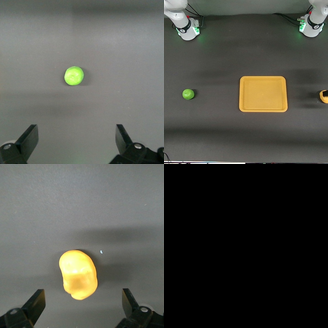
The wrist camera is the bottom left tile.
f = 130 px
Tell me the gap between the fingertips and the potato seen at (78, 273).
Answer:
0.060 m
